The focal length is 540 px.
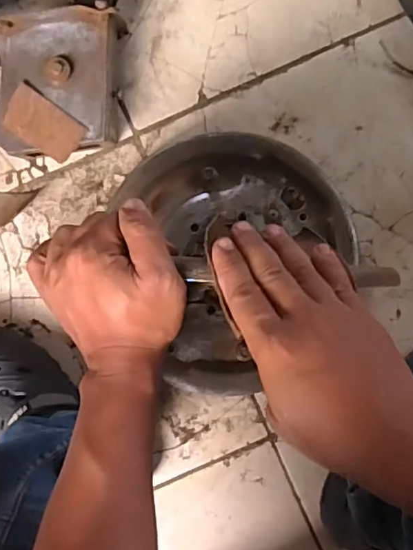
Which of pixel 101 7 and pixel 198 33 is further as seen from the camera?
pixel 198 33

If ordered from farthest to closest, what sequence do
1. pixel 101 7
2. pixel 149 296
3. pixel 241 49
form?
pixel 241 49
pixel 101 7
pixel 149 296

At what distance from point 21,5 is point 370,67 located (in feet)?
1.39

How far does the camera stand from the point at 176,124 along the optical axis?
67.1cm

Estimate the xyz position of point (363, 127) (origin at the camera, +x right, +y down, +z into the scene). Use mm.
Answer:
(192, -177, 659)

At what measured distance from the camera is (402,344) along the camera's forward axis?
2.096 ft

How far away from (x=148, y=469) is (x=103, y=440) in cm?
3.1

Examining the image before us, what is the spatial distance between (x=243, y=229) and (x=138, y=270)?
7.3 centimetres

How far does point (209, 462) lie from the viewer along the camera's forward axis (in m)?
0.65

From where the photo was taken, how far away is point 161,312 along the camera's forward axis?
1.081ft

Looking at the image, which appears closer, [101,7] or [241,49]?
[101,7]

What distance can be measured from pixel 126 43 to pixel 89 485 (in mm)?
547

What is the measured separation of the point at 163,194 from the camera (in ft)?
2.11

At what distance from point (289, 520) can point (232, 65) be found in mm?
557

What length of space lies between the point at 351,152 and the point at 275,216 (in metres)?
0.13

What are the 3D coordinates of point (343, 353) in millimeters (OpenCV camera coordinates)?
(70, 41, 271)

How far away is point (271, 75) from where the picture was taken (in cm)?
66.8

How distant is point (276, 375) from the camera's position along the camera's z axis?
276 mm

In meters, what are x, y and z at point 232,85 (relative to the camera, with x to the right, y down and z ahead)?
(0.034, -0.227, 0.671)

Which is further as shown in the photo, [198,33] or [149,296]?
[198,33]

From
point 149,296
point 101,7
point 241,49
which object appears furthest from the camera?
point 241,49

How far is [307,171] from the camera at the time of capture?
2.035 ft

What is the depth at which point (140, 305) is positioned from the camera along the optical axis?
322 millimetres
